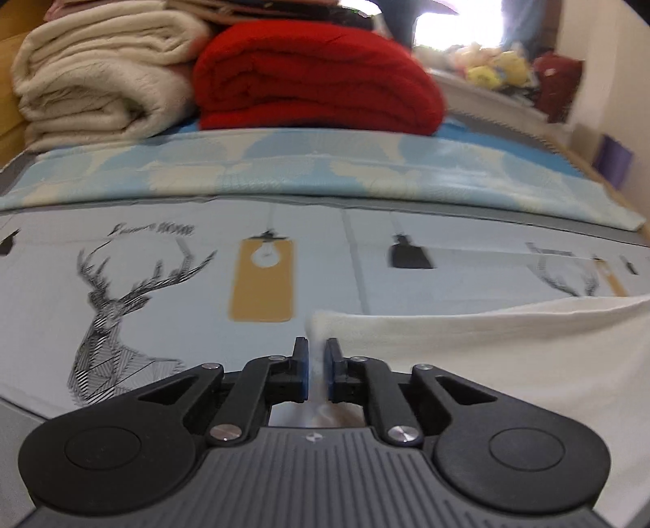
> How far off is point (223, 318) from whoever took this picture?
10.2 inches
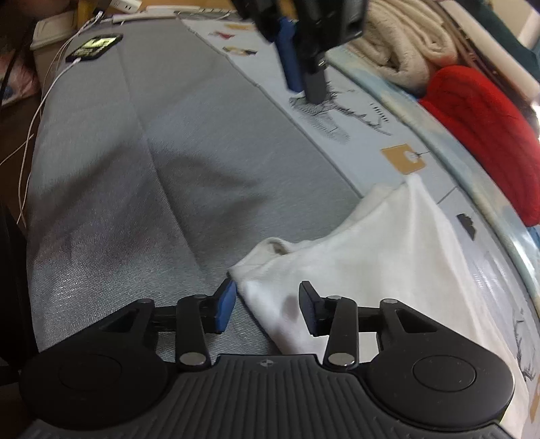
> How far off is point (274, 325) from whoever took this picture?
6.2 inches
